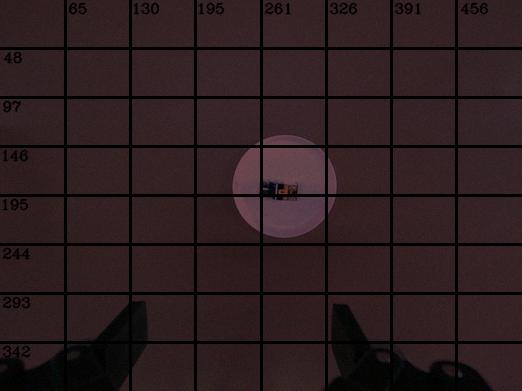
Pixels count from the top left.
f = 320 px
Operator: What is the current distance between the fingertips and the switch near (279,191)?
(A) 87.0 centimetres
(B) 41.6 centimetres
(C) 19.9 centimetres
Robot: B
